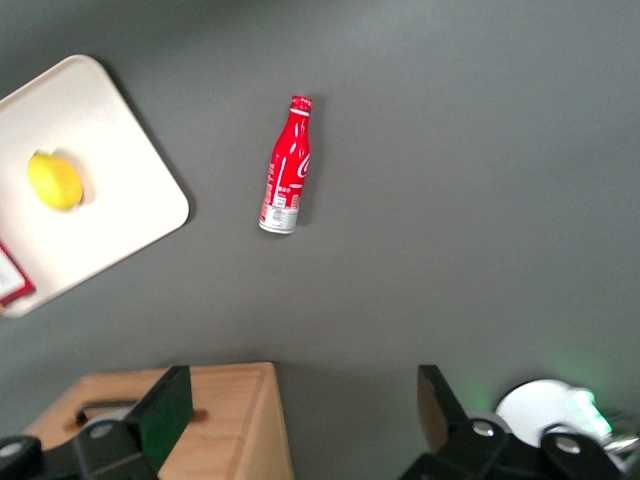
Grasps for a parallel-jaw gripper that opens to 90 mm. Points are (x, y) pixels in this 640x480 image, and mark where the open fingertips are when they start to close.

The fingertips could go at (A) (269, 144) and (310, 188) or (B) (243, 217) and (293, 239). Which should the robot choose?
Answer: A

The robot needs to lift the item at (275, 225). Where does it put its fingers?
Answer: [[264, 160], [314, 171]]

